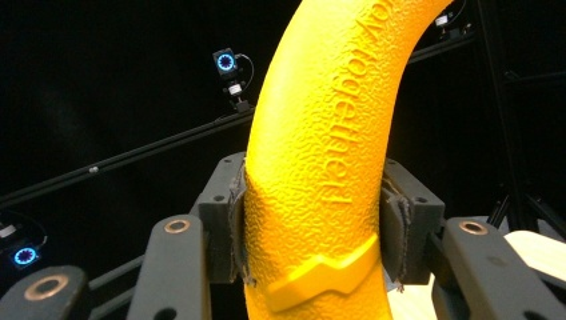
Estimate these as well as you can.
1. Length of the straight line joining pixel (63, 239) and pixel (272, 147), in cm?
138.8
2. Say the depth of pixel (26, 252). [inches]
43.8
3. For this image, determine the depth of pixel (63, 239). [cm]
112.6
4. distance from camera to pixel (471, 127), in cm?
128.3
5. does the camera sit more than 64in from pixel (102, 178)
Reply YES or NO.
NO
